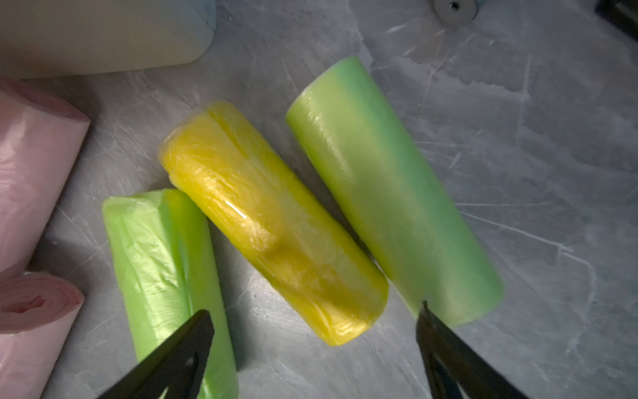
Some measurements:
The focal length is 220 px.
- Turn the photo upside down with a half-turn. Is the yellow roll at <220, 162> then to the right or left of the green roll at <373, 168>?
1. right 2. left
- 1
- From which side should air be blown at the yellow roll at <220, 162> to move it toward the photo's middle, left or right?
1. right 2. left
- 2
